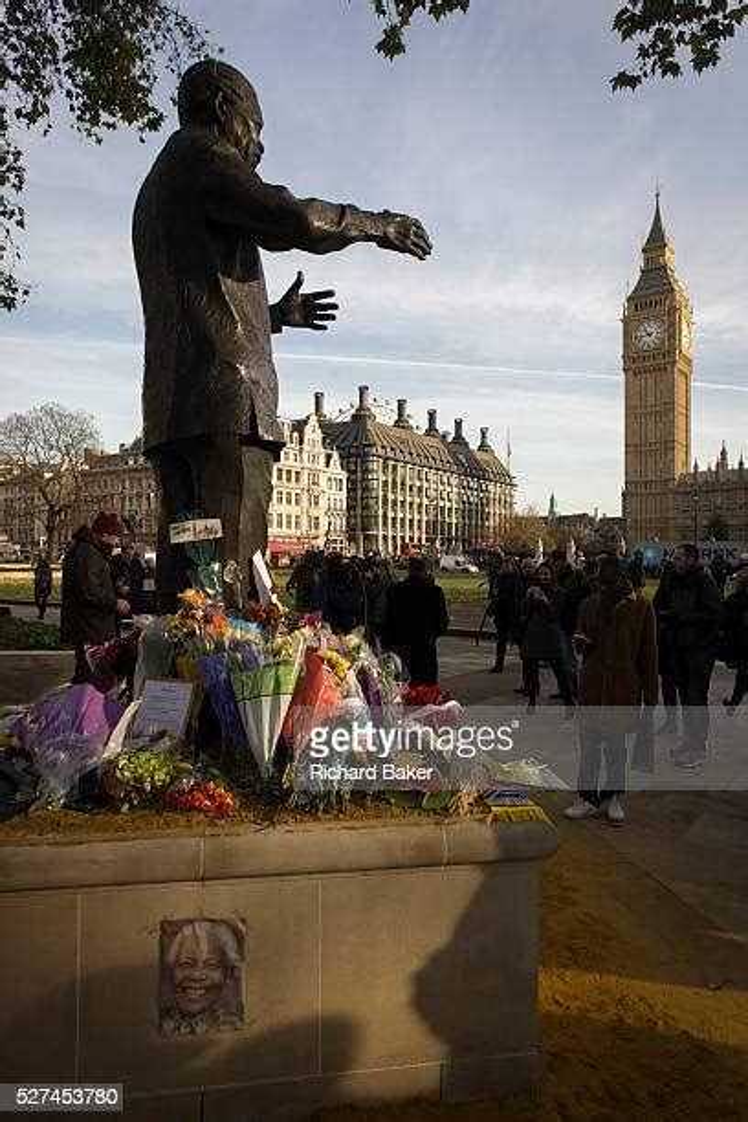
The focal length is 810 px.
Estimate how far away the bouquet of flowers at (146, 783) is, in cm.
256.4
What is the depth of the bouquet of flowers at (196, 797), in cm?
249.6
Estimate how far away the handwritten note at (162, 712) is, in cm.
283.2
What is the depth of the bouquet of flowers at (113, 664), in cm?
332.2
